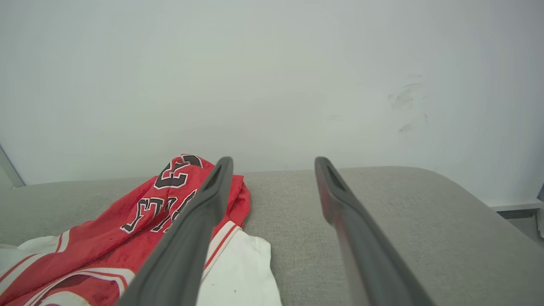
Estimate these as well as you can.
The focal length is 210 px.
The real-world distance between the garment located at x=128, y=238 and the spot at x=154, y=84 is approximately 451 millimetres.
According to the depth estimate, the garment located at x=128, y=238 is 279 millimetres from the camera.
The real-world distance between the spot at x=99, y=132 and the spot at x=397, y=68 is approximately 901 millimetres.
